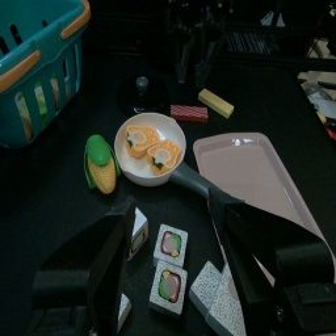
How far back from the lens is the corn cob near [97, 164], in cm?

30.5 centimeters, roughly.

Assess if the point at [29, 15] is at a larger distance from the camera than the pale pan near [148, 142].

Yes.

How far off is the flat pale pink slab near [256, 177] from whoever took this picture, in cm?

I'd estimate 34.8 centimeters.

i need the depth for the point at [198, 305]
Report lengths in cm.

Approximately 23.4 centimeters.

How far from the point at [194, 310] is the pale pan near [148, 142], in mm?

Roughly 205 millimeters.

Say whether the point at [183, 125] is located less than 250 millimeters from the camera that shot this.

No.

